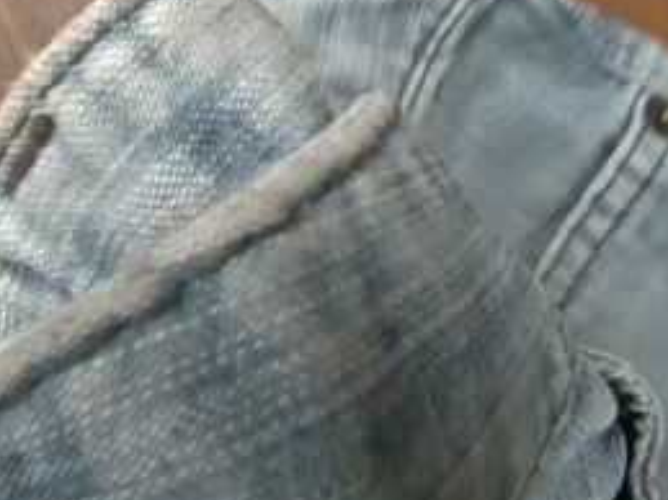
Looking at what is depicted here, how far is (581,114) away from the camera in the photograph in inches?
7.37

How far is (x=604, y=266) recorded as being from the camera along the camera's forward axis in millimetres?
188

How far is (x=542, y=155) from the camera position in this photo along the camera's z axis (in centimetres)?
18.5

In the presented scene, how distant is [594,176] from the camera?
0.614 ft

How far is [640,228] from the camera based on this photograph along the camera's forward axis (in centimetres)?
19.0

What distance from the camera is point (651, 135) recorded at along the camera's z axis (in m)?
0.19
